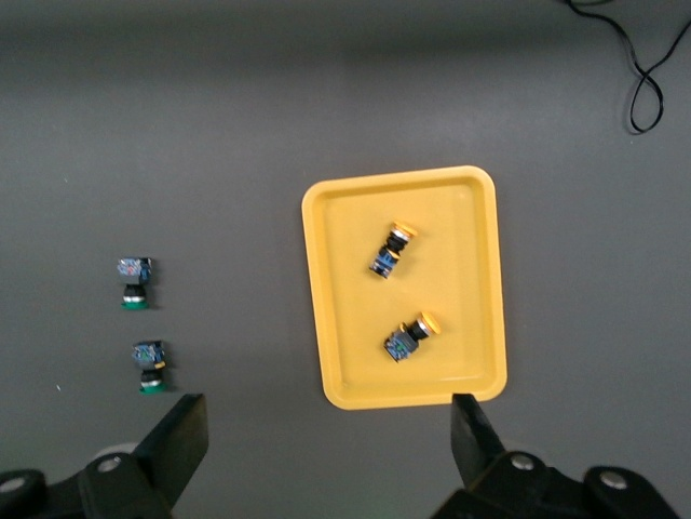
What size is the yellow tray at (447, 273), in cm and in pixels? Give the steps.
Real span ~ 33.6 cm
Edges: (395, 173), (418, 405)
Apparent span = sqrt((418 - 395)**2 + (405 - 173)**2) = 233 px
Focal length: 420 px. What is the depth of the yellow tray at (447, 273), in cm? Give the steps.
Distance from the camera = focal length * real span / apparent span = 420 * 33.6 / 233 = 60.6 cm
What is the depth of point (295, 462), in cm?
67.0
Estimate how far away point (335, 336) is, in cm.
62.9
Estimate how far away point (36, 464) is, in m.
0.713
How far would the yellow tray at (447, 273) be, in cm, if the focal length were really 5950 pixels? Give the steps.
Distance from the camera = focal length * real span / apparent span = 5950 * 33.6 / 233 = 858.0 cm
